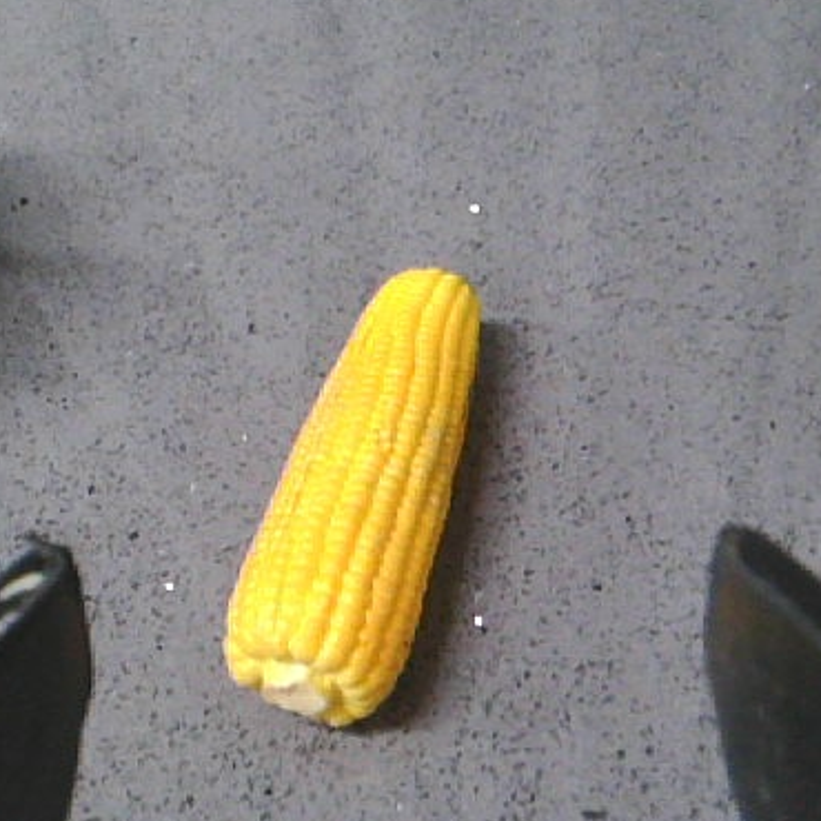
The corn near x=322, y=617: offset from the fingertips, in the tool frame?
left 1.5 cm, then down 9.8 cm, then forward 13.4 cm
